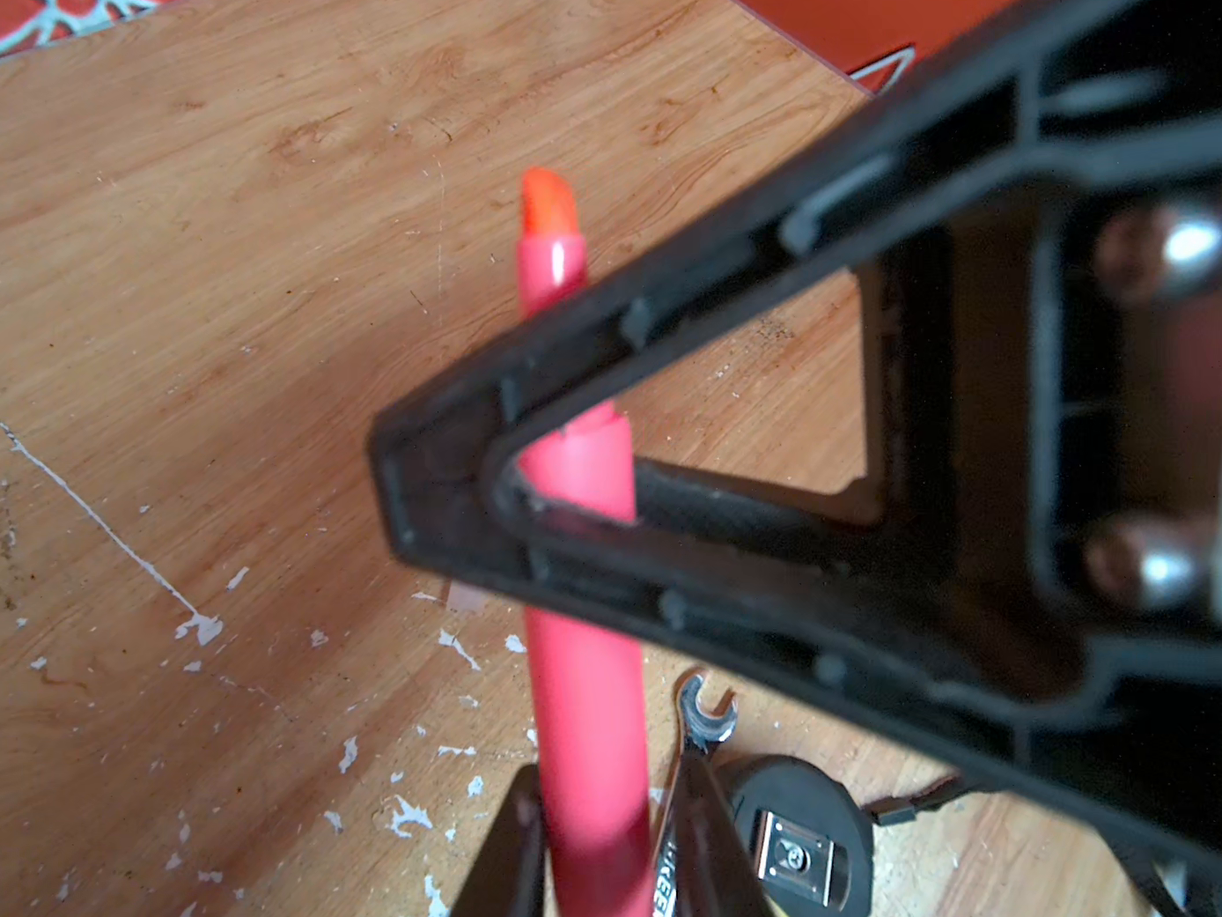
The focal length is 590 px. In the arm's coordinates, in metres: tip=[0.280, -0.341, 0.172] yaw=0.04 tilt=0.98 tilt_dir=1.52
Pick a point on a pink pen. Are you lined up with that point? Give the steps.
Pink pen: at (607, 904)
Where the gripper would land, going straight down: (596, 796)
Error right in the picture ≈ 0.001 m
Error up in the picture ≈ -0.014 m
Picture right, in the arm's axes = (cos(yaw), sin(yaw)) = (cos(0.04), sin(0.04)) = (0.999, 0.040)
Picture up, in the arm's axes = (-sin(yaw), cos(yaw)) = (-0.040, 0.999)
Move = error right × picture right + error up × picture up = 0.001 × (0.999, 0.040) + (-0.014) × (-0.040, 0.999) = (0.002, -0.014) m
New position = tip + move = (0.280, -0.341) + (0.002, -0.014) = (0.282, -0.355) m
Length of the move = √(0.002² + (-0.014)²) = 0.014 m
Lined up (within 0.02 m)? 0.014 < 0.02, so yes
